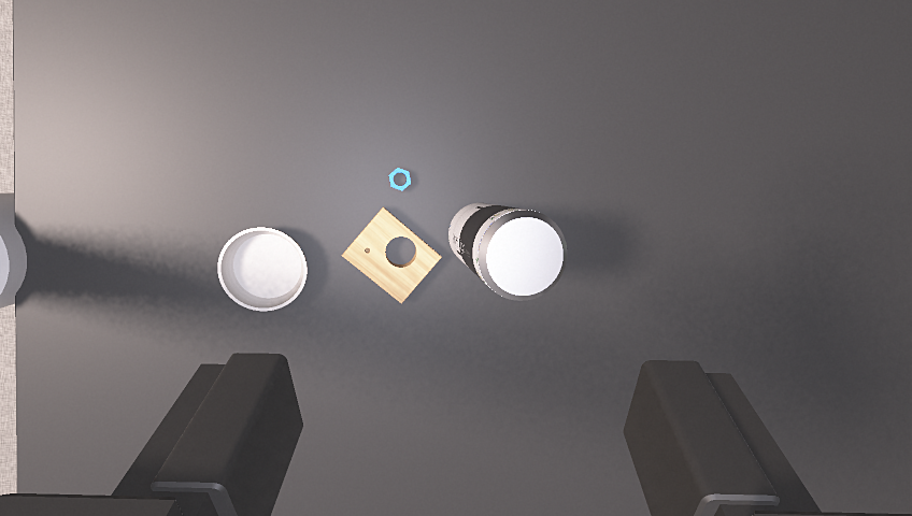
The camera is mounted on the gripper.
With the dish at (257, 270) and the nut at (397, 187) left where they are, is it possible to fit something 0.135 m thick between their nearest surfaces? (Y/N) N.
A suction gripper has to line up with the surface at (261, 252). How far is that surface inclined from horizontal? 0°.
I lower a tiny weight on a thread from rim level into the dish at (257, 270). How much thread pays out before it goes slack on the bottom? 0.015 m.
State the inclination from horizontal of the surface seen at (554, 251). 0°.
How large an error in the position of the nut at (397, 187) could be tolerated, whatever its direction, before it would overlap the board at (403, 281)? 0.017 m.
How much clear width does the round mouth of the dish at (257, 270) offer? 0.060 m.
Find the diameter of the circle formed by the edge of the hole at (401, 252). 0.025 m.
